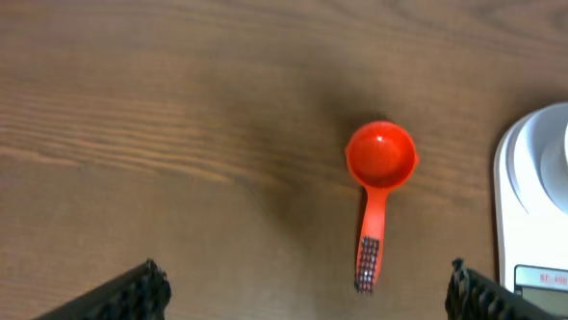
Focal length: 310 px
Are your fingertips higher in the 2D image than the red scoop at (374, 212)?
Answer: No.
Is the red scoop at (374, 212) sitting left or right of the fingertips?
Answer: Right, judging by the image.
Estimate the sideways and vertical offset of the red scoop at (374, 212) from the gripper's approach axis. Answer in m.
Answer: Move 0.058 meters right and 0.083 meters down.
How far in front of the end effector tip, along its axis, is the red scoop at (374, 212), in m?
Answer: Roughly 0.168 meters ahead of the tips.
